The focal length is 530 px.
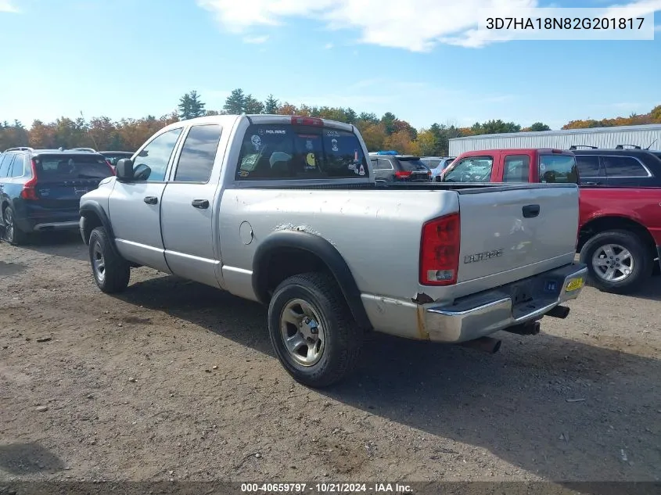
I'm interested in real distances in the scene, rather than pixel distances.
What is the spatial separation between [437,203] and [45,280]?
651cm

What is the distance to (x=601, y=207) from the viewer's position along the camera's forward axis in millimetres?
6848

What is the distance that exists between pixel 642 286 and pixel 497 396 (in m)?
4.44

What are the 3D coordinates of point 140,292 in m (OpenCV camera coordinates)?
(-2.44, 0.57, 6.79)

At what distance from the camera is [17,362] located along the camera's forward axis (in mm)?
4570

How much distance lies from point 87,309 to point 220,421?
3298mm

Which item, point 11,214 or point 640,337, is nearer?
point 640,337

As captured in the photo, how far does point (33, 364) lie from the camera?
4512mm

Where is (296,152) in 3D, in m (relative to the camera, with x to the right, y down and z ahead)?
(-0.32, -0.90, 5.02)

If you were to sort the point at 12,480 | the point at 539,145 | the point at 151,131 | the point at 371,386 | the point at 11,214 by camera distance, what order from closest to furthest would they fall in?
the point at 12,480
the point at 371,386
the point at 11,214
the point at 539,145
the point at 151,131

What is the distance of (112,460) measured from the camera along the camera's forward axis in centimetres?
309

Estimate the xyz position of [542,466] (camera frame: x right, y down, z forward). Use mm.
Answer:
(1203, 1243, 3000)

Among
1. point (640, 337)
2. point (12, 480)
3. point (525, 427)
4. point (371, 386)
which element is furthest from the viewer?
point (640, 337)

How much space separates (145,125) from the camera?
5478 centimetres

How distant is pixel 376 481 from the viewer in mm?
2889

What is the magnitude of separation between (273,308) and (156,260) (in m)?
1.87

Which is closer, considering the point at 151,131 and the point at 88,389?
the point at 88,389

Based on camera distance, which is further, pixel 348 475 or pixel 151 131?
pixel 151 131

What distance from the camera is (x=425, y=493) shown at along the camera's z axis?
278 cm

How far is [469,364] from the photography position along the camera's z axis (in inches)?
176

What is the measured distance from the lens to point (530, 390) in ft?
13.0

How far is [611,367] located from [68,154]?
9945mm

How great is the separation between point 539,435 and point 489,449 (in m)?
0.39
